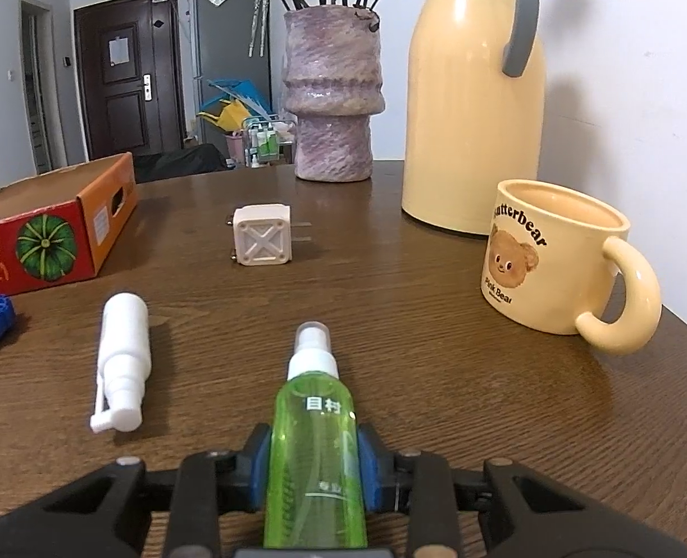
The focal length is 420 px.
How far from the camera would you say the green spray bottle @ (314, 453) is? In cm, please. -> 11.2 cm
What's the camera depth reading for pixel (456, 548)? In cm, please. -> 5.4 cm
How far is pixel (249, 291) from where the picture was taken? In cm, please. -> 28.5 cm
